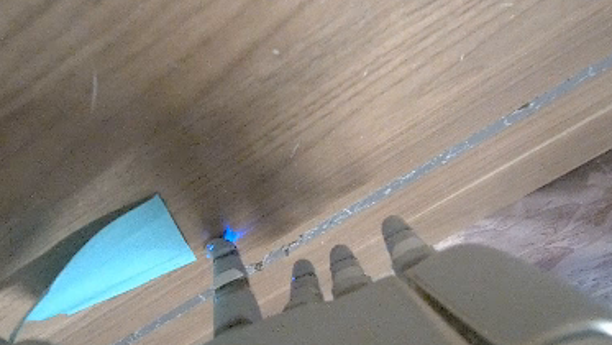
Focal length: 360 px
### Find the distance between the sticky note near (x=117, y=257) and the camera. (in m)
0.160 m

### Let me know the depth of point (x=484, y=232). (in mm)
514 mm

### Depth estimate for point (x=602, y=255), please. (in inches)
18.4 in

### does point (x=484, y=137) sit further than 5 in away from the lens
yes

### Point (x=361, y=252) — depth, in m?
0.364 m

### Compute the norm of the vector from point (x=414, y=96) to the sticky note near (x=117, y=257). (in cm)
15.9 cm

